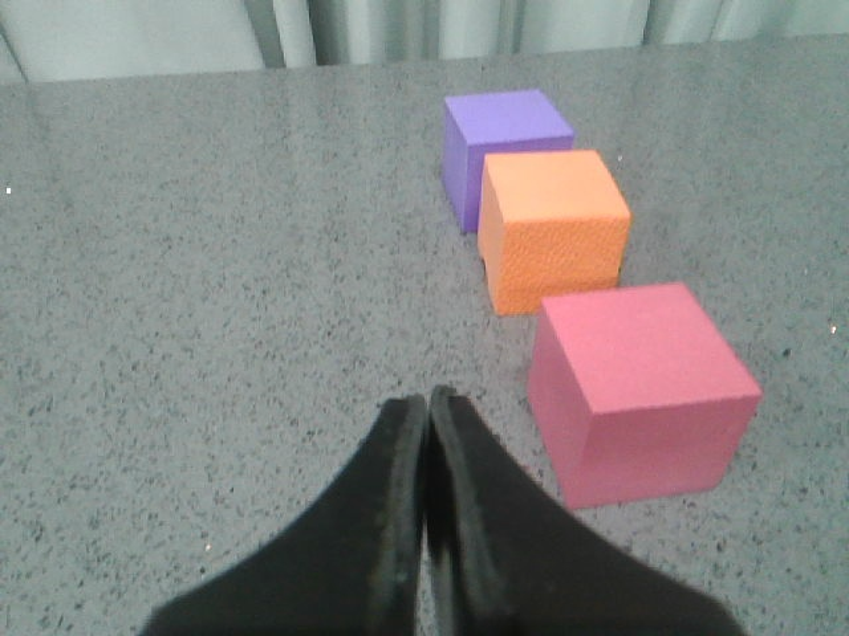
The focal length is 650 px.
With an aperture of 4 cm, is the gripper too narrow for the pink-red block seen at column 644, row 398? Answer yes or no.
Yes
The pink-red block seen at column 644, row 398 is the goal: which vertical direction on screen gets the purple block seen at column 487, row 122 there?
Down
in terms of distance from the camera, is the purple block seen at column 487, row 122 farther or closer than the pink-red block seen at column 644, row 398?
Farther
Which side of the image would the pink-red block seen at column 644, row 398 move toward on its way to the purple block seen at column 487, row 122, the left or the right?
Left
